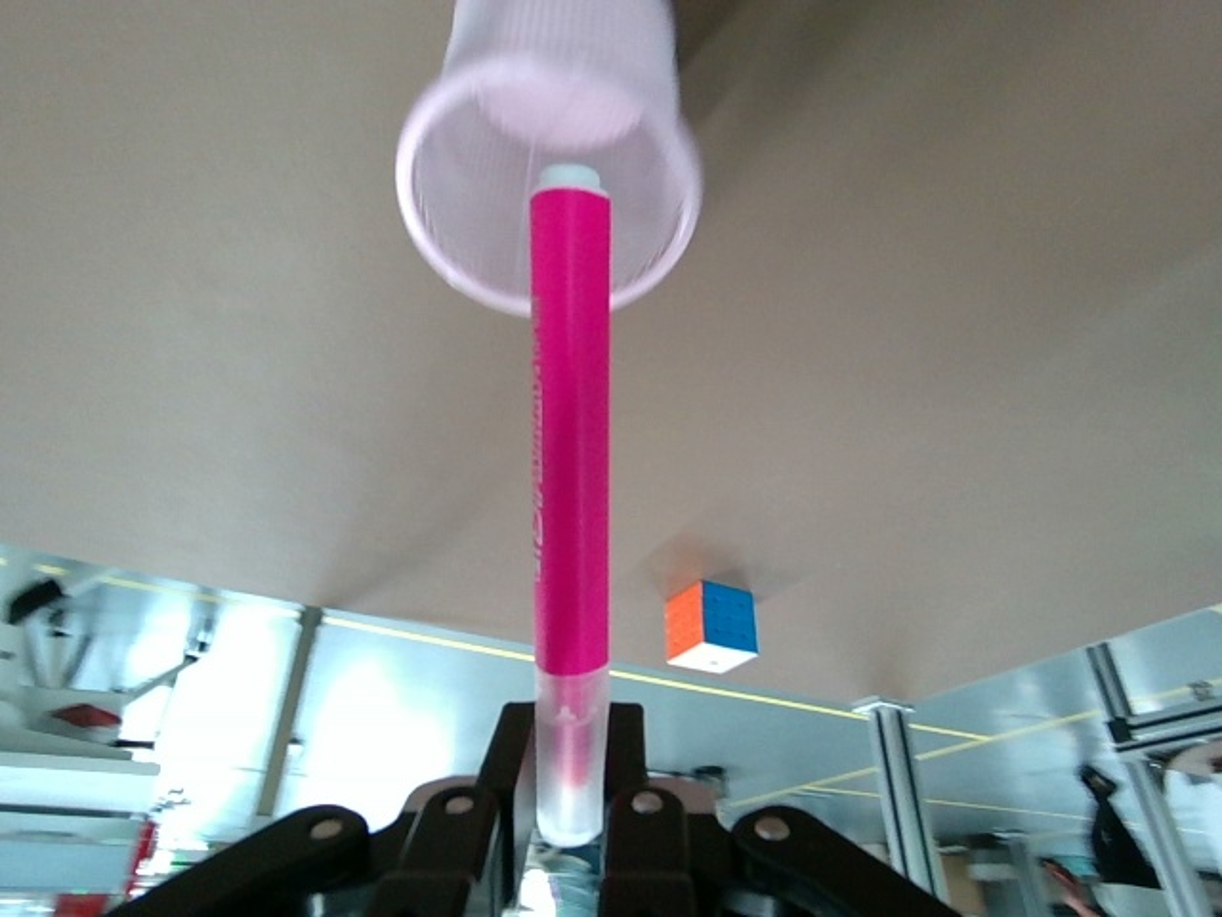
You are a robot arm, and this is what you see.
| farther target (the coloured cube at (713, 623), the pink marker at (571, 440)) | the coloured cube |
| the pink marker at (571, 440) estimated length | 13 centimeters |
| the coloured cube at (713, 623) to the pink marker at (571, 440) straight line | 55 centimeters |
| breadth of the coloured cube at (713, 623) | 8 centimeters |
